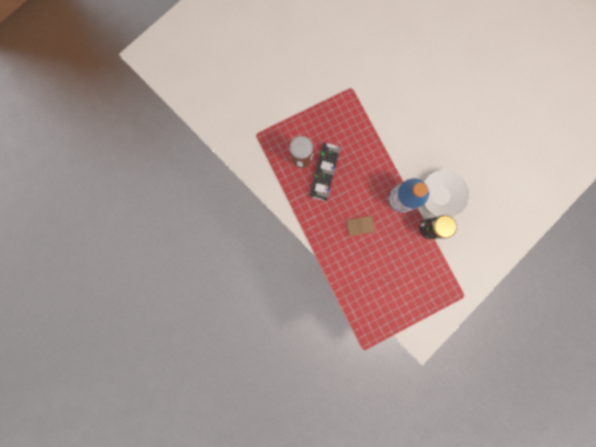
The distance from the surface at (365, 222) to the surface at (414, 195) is 7.3 in.
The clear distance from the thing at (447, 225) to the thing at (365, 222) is 4.5 in.
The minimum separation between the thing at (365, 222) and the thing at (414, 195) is 2.2 in.
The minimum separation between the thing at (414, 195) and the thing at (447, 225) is 1.6 in.
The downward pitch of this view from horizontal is 87 deg.
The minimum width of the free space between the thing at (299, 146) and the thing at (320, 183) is 0.7 in.
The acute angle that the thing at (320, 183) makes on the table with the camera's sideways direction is 75 deg.
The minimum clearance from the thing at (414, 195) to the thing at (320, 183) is 6.0 in.
